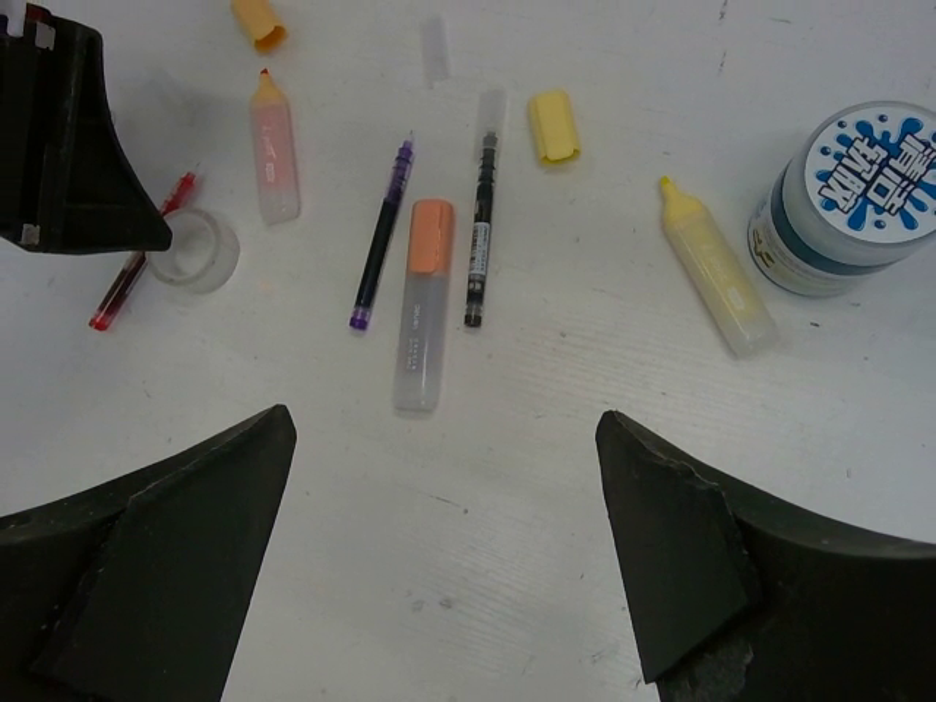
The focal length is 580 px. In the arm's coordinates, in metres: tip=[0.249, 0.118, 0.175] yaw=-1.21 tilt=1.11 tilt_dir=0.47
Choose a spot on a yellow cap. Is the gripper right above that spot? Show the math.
Yellow cap: at (550, 108)
Spot straight below the gripper: (516, 453)
Offset right in the picture ≈ 0.023 m
Offset up in the picture ≈ 0.186 m
Picture right, in the arm's axes = (cos(yaw), sin(yaw)) = (cos(-1.21), sin(-1.21)) = (0.353, -0.936)
Picture up, in the arm's axes = (-sin(yaw), cos(yaw)) = (0.936, 0.353)
Move = offset right × picture right + offset up × picture up = 0.023 × (0.353, -0.936) + 0.186 × (0.936, 0.353) = (0.182, 0.044) m
Goal = tip + move = (0.249, 0.118) + (0.182, 0.044) = (0.431, 0.162) m
Distance to move = √(0.182² + 0.044²) = 0.187 m
Lined up (within 0.02 m)? 0.187 ≥ 0.02, so no
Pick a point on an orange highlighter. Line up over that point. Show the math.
Orange highlighter: at (417, 388)
Spot straight below the gripper: (516, 453)
Offset right in the picture ≈ -0.052 m
Offset up in the picture ≈ 0.035 m
Picture right, in the arm's axes = (cos(yaw), sin(yaw)) = (cos(-1.21), sin(-1.21)) = (0.353, -0.936)
Picture up, in the arm's axes = (-sin(yaw), cos(yaw)) = (0.936, 0.353)
Move = offset right × picture right + offset up × picture up = -0.052 × (0.353, -0.936) + 0.035 × (0.936, 0.353) = (0.014, 0.061) m
Goal = tip + move = (0.249, 0.118) + (0.014, 0.061) = (0.263, 0.179) m
Distance to move = √(0.014² + 0.061²) = 0.063 m
Lined up to begin with (within 0.02 m)? 0.063 ≥ 0.02, so no
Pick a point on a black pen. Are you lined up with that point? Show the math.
Black pen: at (492, 108)
Spot straight below the gripper: (516, 453)
Offset right in the picture ≈ -0.011 m
Offset up in the picture ≈ 0.200 m
Picture right, in the arm's axes = (cos(yaw), sin(yaw)) = (cos(-1.21), sin(-1.21)) = (0.353, -0.936)
Picture up, in the arm's axes = (-sin(yaw), cos(yaw)) = (0.936, 0.353)
Move = offset right × picture right + offset up × picture up = -0.011 × (0.353, -0.936) + 0.200 × (0.936, 0.353) = (0.183, 0.081) m
Goal = tip + move = (0.249, 0.118) + (0.183, 0.081) = (0.432, 0.199) m
Distance to move = √(0.183² + 0.081²) = 0.200 m
Lined up (within 0.02 m)? 0.200 ≥ 0.02, so no
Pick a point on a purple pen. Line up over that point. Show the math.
Purple pen: at (404, 157)
Spot straight below the gripper: (516, 453)
Offset right in the picture ≈ -0.063 m
Offset up in the picture ≈ 0.171 m
Picture right, in the arm's axes = (cos(yaw), sin(yaw)) = (cos(-1.21), sin(-1.21)) = (0.353, -0.936)
Picture up, in the arm's axes = (-sin(yaw), cos(yaw)) = (0.936, 0.353)
Move = offset right × picture right + offset up × picture up = -0.063 × (0.353, -0.936) + 0.171 × (0.936, 0.353) = (0.138, 0.119) m
Goal = tip + move = (0.249, 0.118) + (0.138, 0.119) = (0.387, 0.237) m
Distance to move = √(0.138² + 0.119²) = 0.182 m
Lined up to begin with (within 0.02 m)? 0.182 ≥ 0.02, so no
